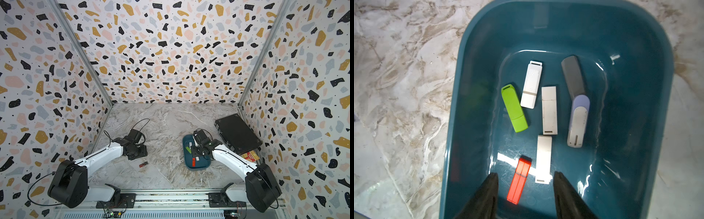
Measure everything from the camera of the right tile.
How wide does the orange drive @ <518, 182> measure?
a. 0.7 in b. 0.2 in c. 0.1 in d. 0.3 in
a
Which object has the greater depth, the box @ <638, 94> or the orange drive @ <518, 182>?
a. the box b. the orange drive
b
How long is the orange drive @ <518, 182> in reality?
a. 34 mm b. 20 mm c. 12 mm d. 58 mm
d
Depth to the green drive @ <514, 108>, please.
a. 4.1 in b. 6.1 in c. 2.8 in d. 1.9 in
b
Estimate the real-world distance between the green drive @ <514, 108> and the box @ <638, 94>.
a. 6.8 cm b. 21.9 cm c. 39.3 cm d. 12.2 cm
d
